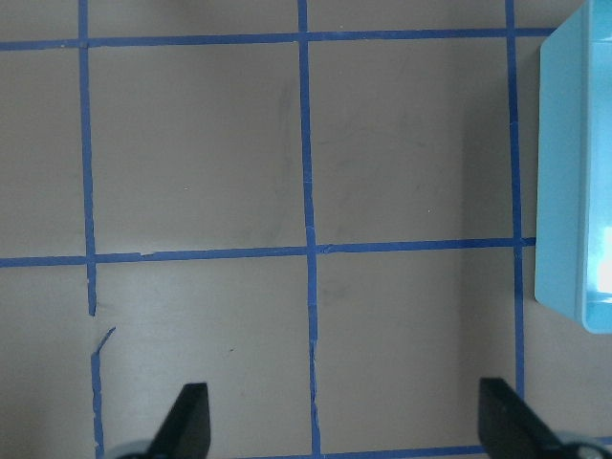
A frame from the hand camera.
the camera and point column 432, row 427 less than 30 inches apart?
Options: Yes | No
Yes
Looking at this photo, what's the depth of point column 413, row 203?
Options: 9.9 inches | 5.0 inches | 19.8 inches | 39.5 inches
19.8 inches
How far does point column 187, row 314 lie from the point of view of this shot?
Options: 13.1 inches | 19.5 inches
19.5 inches
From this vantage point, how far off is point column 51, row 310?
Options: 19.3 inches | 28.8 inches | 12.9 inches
19.3 inches
